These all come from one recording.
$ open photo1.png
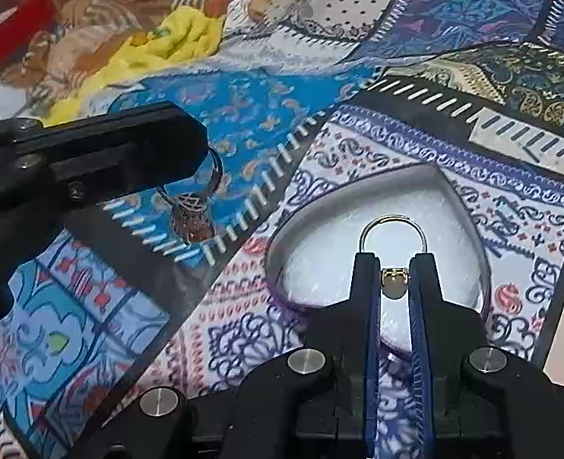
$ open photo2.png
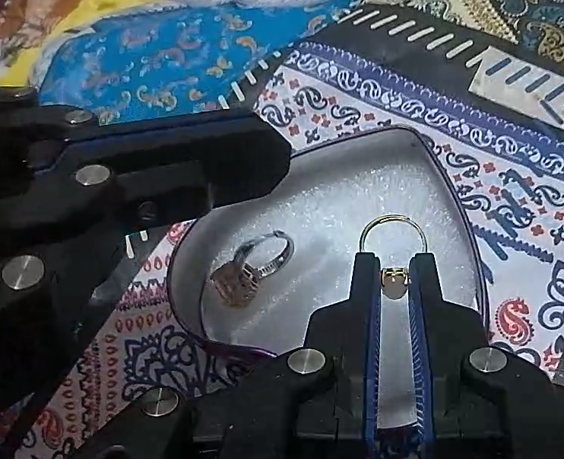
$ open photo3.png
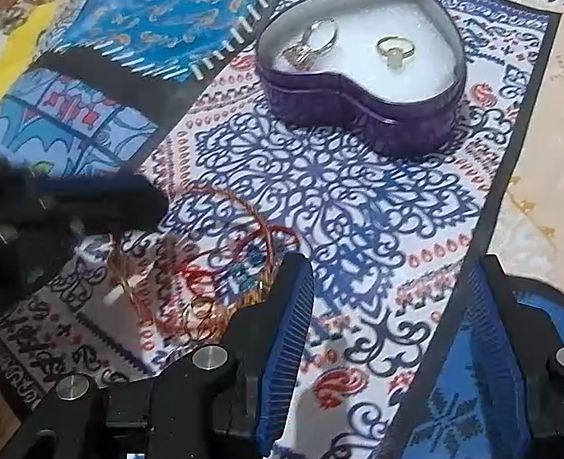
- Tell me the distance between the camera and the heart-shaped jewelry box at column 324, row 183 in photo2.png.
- 6.5 inches
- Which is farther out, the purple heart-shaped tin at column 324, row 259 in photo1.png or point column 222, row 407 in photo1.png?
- the purple heart-shaped tin at column 324, row 259 in photo1.png
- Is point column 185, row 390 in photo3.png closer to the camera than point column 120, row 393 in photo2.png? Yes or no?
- yes
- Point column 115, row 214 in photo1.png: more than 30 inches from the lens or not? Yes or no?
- no
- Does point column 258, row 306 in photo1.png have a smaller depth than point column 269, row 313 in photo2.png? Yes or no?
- no
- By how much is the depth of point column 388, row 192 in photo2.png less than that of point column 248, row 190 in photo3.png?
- 1.8 inches
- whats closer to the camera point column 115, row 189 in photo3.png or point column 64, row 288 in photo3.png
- point column 115, row 189 in photo3.png
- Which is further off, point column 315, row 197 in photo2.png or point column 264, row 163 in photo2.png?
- point column 315, row 197 in photo2.png
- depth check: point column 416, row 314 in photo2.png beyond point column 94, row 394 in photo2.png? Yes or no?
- no
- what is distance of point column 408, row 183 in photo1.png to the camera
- 8.9 inches
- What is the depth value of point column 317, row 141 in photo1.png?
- 11.2 inches
